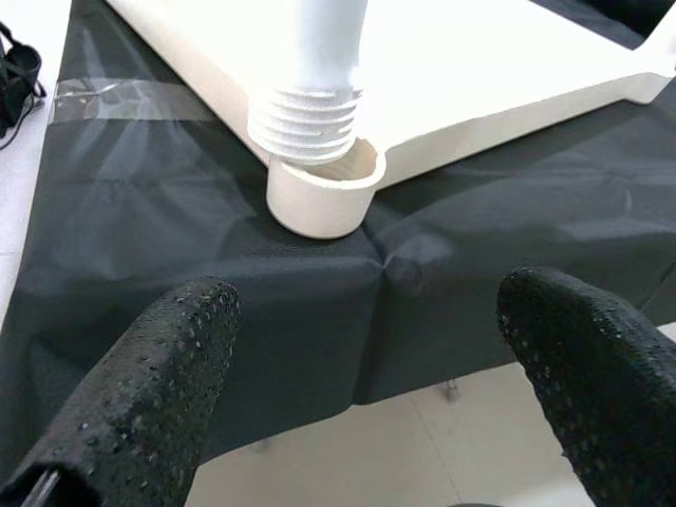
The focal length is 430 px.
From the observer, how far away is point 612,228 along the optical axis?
23.7 centimetres

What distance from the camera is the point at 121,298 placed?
15.7 centimetres

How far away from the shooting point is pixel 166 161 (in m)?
0.21

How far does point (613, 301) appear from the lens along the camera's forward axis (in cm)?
7.6

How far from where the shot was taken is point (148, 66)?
0.27 m

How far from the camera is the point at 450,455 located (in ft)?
2.77

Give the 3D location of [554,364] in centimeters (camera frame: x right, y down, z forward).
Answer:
(4.1, 2.2, 8.1)

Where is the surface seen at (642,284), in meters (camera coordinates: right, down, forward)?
(0.186, 0.020, 0.261)

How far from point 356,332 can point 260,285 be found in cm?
5.8

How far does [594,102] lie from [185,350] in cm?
36.3

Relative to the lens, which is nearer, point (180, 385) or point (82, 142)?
point (180, 385)

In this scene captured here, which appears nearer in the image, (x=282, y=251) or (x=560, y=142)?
(x=282, y=251)

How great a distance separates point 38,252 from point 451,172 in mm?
202

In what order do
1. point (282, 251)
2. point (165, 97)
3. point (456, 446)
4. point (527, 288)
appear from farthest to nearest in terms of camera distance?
point (456, 446), point (165, 97), point (282, 251), point (527, 288)

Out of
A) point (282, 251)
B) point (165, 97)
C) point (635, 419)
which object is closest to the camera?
point (635, 419)

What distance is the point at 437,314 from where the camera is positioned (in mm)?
219

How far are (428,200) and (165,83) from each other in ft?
0.57

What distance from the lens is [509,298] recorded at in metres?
0.10

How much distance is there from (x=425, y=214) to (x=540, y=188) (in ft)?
0.25

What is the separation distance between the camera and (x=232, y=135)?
235mm

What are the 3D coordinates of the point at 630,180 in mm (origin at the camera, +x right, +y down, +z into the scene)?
(181, -46, 266)

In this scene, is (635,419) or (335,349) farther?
(335,349)
